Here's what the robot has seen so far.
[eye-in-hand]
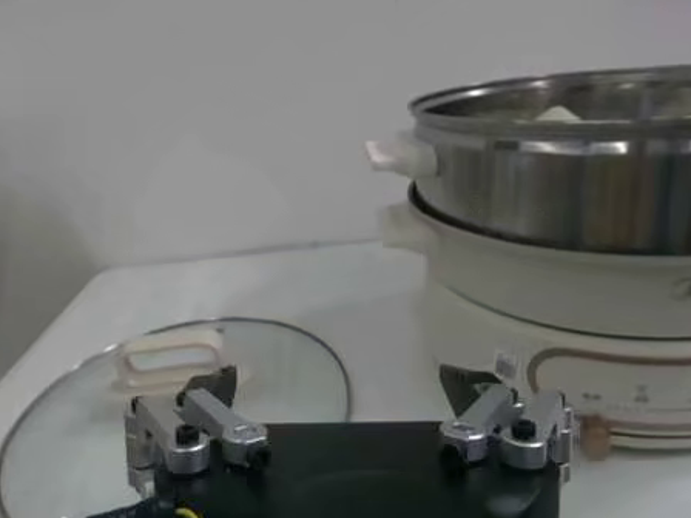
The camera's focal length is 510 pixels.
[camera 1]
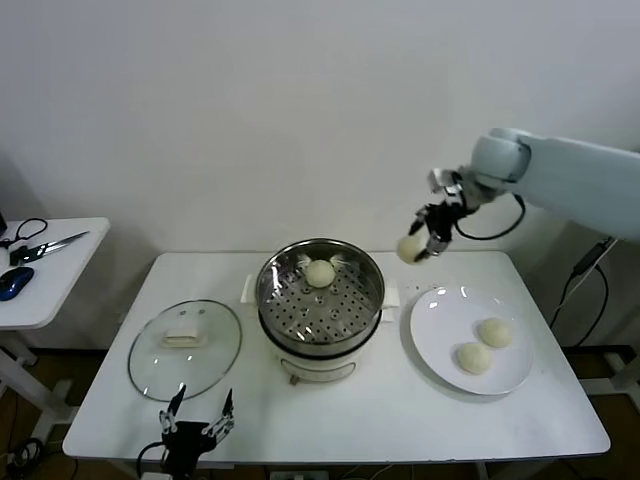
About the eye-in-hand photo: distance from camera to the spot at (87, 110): 63.2 centimeters
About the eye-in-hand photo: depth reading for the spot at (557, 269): 30.9 centimeters
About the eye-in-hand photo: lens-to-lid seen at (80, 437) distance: 39.4 centimeters
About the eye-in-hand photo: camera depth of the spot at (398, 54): 64.1 centimeters
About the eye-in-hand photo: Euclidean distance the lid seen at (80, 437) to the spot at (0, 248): 43.5 centimeters
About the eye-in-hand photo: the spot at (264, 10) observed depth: 60.7 centimeters
